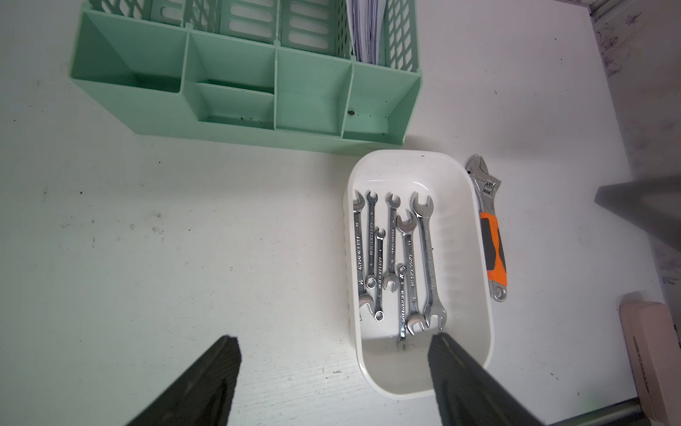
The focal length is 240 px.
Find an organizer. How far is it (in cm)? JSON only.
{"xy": [235, 71], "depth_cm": 27.1}
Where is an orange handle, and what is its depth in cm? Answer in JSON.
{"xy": [495, 261], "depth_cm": 35.1}
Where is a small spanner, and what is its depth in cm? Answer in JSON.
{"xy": [393, 203], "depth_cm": 33.3}
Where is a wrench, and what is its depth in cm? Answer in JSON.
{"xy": [433, 308], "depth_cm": 32.4}
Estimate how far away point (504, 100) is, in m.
0.42
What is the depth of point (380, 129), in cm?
35.1
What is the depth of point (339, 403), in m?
0.28
